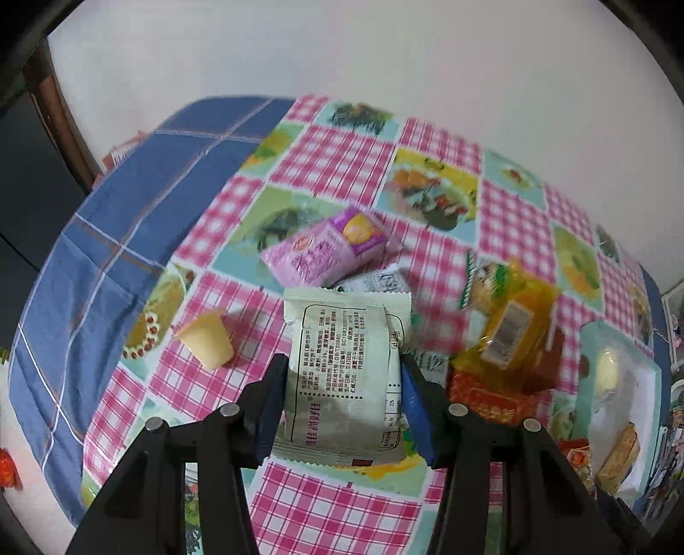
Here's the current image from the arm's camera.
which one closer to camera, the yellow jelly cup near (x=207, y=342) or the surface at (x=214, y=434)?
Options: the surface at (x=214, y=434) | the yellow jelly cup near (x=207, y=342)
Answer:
the surface at (x=214, y=434)
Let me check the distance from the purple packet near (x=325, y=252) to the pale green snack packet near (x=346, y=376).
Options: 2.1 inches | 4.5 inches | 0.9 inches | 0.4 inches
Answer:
4.5 inches
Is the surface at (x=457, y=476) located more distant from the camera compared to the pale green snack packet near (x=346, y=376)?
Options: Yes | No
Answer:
No
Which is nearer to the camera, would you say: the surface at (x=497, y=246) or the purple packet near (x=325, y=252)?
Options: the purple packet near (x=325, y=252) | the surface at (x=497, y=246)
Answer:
the purple packet near (x=325, y=252)
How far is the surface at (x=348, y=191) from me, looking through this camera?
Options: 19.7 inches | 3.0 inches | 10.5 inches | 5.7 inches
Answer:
10.5 inches
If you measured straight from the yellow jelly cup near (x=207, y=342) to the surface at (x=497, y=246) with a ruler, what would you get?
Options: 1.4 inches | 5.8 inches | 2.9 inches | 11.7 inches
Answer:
11.7 inches
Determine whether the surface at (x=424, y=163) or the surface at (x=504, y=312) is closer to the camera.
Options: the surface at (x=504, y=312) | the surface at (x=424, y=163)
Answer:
the surface at (x=504, y=312)
